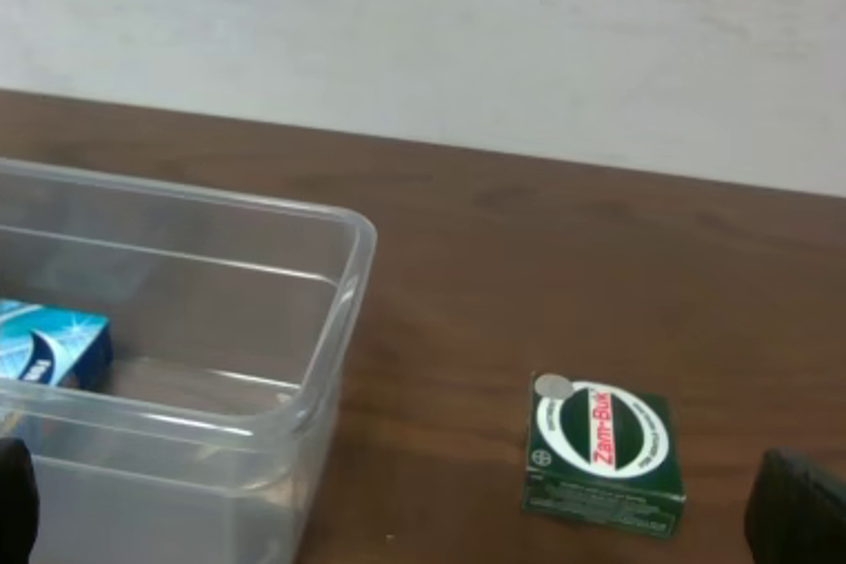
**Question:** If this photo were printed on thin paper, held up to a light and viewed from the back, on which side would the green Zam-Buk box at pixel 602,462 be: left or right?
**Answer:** left

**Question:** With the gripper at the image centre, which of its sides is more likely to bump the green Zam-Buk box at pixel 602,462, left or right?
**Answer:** right

